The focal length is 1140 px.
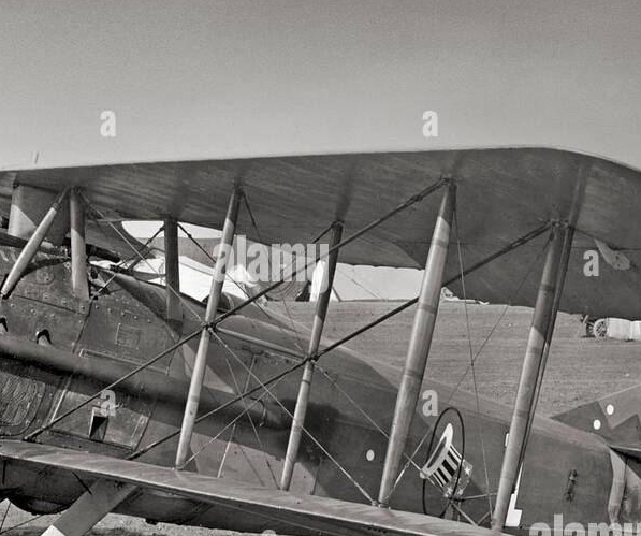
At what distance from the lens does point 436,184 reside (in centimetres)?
551

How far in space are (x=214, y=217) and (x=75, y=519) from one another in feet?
7.05

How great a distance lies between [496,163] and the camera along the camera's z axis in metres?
5.16

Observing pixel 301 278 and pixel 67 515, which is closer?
pixel 67 515

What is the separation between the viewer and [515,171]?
5186 millimetres

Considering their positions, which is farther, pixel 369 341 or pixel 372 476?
pixel 369 341

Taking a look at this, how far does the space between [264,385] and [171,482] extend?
853 millimetres

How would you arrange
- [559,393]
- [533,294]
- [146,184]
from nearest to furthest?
[146,184], [533,294], [559,393]

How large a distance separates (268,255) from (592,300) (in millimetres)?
2110

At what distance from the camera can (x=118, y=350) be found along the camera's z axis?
628 centimetres

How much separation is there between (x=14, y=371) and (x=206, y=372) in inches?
47.8

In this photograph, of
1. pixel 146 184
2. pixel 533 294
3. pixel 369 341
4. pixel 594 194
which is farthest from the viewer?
pixel 369 341

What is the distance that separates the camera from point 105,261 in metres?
6.71

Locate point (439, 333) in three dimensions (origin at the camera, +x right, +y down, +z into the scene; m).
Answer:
(4.41, 2.44, 42.55)

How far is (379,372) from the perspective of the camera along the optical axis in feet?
24.9

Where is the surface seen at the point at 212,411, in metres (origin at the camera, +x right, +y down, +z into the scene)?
(-0.63, 0.83, 6.53)

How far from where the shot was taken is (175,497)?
6.08 m

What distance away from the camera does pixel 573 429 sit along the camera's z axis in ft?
28.2

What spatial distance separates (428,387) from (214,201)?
6.83 feet

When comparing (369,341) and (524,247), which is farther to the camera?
(369,341)

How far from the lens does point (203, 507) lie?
21.1 ft

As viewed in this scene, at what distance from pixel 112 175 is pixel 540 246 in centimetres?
263

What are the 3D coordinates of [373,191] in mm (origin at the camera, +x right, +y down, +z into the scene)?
(274, -398, 6015)
